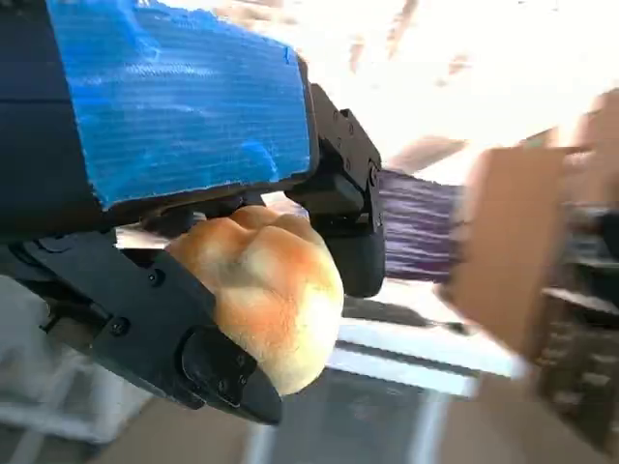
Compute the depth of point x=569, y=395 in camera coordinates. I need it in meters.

Roughly 2.455 m from the viewpoint.

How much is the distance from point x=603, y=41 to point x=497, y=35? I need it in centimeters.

I'd say 75.9 cm.

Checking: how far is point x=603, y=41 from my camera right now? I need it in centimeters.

It's 293.9 cm away.

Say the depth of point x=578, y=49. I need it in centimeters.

Maybe 306.3 cm.

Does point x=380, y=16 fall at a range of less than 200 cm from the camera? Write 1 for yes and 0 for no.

0

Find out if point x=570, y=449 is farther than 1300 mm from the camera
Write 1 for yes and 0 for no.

1

